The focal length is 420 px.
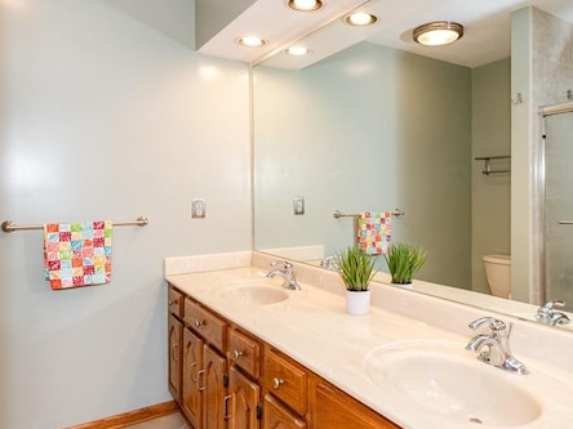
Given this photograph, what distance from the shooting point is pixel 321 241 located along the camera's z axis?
2349mm

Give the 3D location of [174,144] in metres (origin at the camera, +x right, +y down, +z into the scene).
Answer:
(-0.64, -0.41, 2.51)

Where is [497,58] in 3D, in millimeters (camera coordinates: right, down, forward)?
(792, -586, 1478)

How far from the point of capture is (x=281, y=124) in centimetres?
262

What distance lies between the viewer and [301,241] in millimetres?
2498

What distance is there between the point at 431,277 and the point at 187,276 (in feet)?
4.71

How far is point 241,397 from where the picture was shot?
5.29ft

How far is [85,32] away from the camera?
230 cm

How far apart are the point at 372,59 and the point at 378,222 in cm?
82

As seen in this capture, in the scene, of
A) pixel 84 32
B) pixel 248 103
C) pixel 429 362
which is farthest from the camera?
pixel 248 103

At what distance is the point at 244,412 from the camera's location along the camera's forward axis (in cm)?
159

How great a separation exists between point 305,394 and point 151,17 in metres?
2.20

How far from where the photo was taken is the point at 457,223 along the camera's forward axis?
1.65m

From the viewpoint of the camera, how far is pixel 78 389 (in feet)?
7.74

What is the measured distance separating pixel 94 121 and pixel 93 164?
23cm

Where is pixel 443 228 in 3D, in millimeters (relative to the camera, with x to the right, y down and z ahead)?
(655, 59, 1687)

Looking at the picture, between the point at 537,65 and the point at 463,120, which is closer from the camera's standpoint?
the point at 537,65

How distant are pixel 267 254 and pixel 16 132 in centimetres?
143

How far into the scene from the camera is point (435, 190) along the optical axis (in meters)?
1.76

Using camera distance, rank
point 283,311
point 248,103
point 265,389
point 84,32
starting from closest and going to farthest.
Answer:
point 265,389, point 283,311, point 84,32, point 248,103

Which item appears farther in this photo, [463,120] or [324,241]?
[324,241]

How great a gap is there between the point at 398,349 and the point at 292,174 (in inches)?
59.4

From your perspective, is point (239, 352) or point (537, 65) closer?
point (537, 65)
